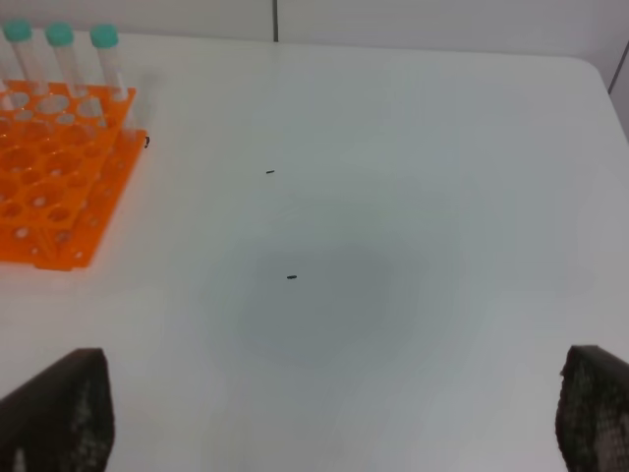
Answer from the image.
**I need the approach-axis distance from the fingertips to the rack @ <49, 187>. I need it in cm.**
Roughly 33.8 centimetres

**How far to the left or right of where the gripper is pointing is the rack @ <49, 187>, in cm?**
20.4 centimetres to the left

